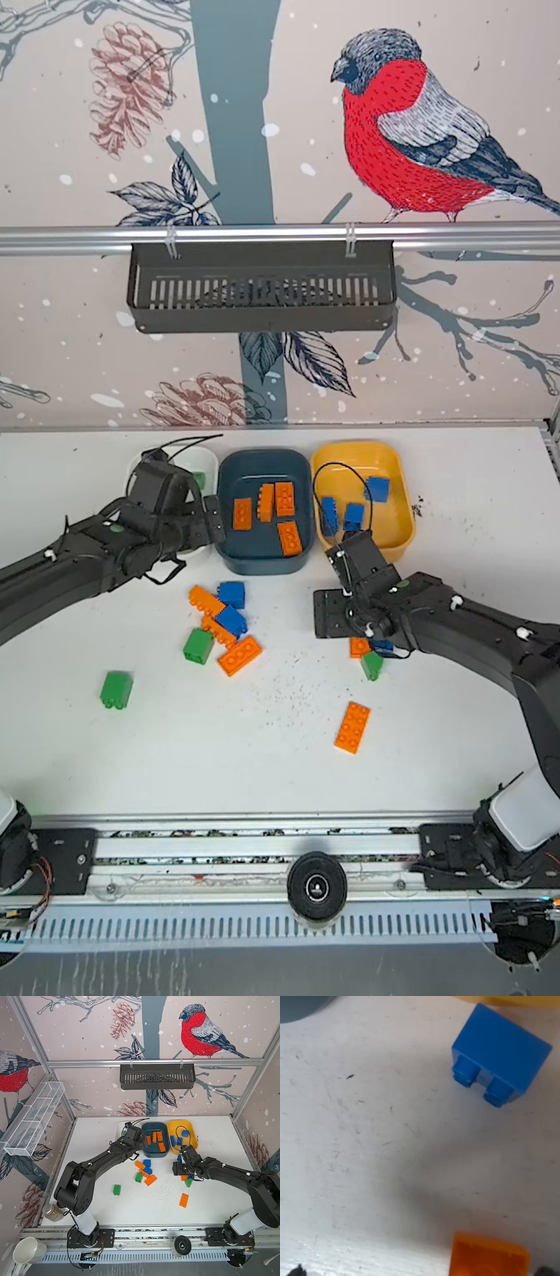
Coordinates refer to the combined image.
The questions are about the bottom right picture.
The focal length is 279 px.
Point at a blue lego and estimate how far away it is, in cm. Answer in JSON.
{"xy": [500, 1055], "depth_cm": 10.2}
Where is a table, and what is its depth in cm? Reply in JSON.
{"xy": [327, 1136], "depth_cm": 14.4}
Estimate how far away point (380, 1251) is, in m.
0.14
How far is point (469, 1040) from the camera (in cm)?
10.4
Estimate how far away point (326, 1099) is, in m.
0.14
